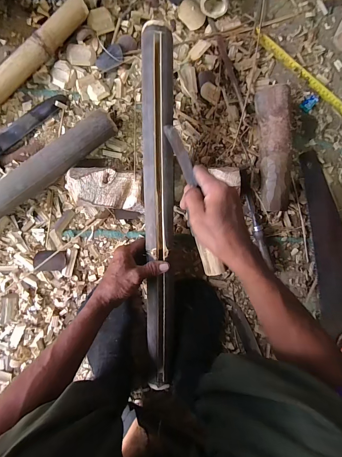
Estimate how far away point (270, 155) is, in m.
0.52
